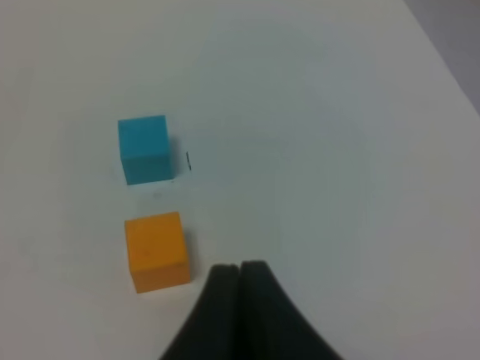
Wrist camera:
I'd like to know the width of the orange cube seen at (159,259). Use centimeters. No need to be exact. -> 4 centimeters
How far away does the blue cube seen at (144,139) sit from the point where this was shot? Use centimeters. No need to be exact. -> 41 centimeters
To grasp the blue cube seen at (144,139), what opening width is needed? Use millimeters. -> 39 millimeters
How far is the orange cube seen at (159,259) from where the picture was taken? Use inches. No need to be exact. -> 14 inches
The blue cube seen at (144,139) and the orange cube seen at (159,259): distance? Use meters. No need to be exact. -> 0.11 meters
